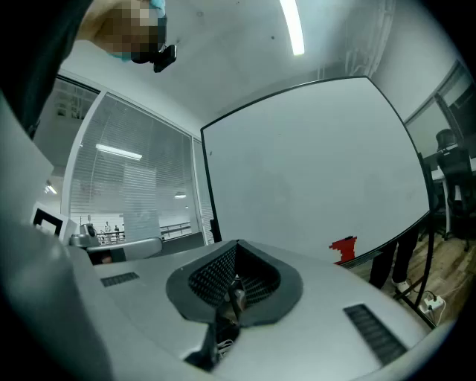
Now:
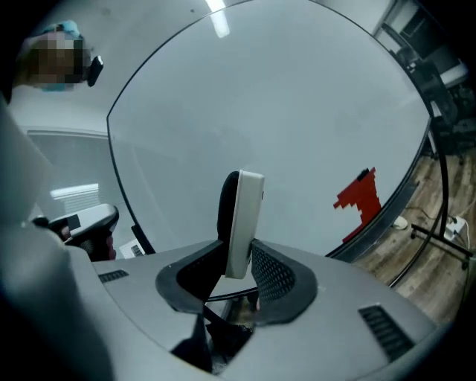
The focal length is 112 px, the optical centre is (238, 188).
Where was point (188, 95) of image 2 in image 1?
[283, 166]
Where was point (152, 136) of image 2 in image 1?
[252, 176]
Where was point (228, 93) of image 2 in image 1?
[304, 178]
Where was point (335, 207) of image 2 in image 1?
[329, 247]
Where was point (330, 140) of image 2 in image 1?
[338, 218]
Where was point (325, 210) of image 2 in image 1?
[324, 247]
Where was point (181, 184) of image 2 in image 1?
[264, 211]
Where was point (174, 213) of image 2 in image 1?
[252, 223]
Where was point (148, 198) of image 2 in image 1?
[236, 208]
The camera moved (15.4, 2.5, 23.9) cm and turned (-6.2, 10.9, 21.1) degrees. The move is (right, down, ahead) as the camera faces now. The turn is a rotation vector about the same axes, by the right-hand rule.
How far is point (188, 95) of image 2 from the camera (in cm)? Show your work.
In image 1: (283, 166)
Lens distortion: too large to triangulate
Depth by eye ≈ 18.8 cm
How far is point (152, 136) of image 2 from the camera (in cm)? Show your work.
In image 1: (252, 176)
Lens distortion: too large to triangulate
Depth by eye ≈ 22.0 cm
